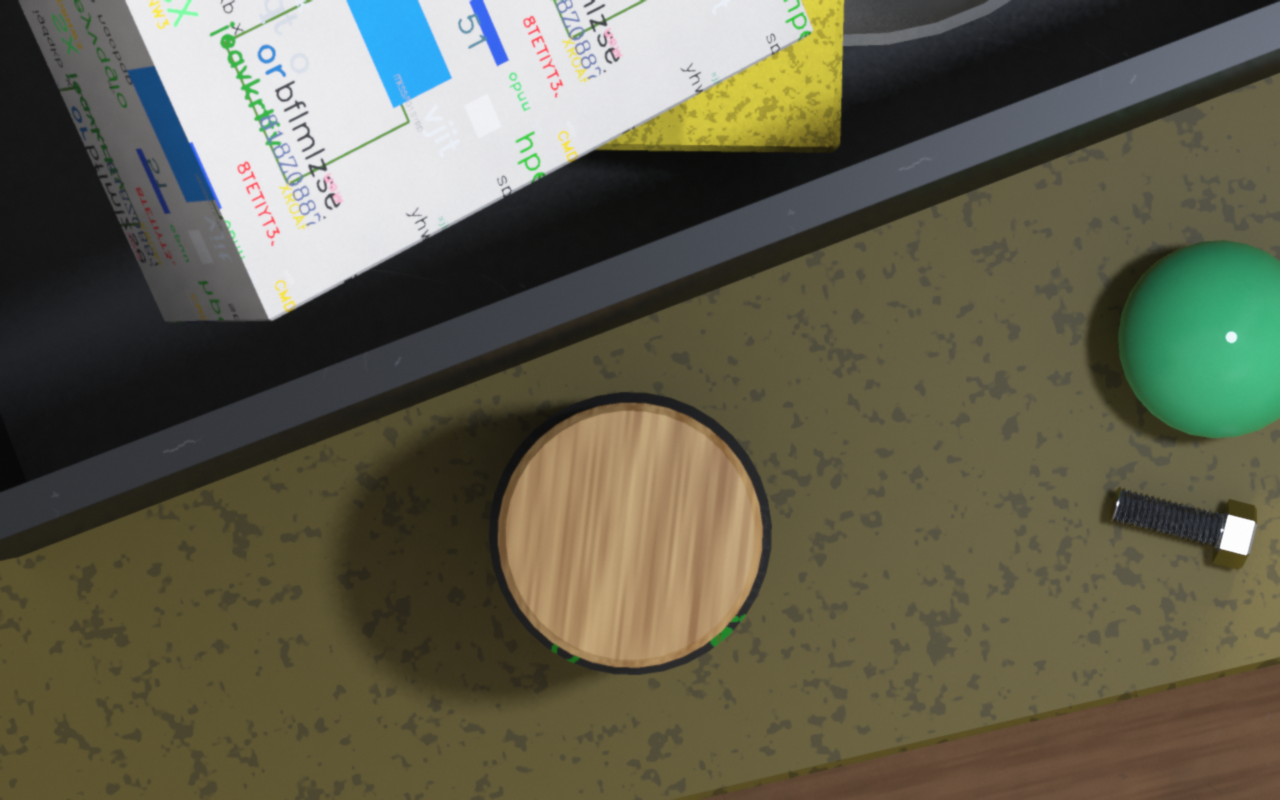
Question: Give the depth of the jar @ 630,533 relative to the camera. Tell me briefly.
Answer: About 1.10m from the camera.

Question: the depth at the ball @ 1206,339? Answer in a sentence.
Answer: The depth is 1.16m.

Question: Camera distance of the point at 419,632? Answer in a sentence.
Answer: It's 1.21m away.

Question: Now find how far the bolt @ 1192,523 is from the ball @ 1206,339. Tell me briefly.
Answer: Around 0.06m, point to point.

